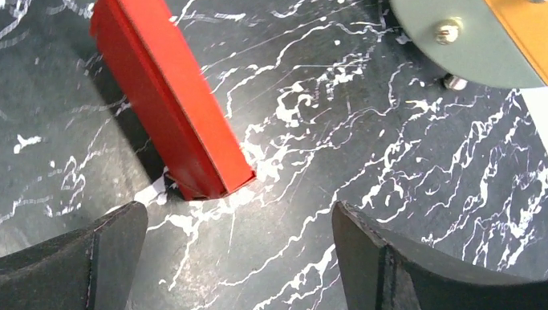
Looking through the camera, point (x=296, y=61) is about thirty-two centimetres away.
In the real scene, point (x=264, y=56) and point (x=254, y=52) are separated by one centimetre, point to point.
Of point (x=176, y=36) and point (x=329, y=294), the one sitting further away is point (x=329, y=294).
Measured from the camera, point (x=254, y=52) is thirty centimetres away.
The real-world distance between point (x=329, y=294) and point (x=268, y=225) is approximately nine centimetres.
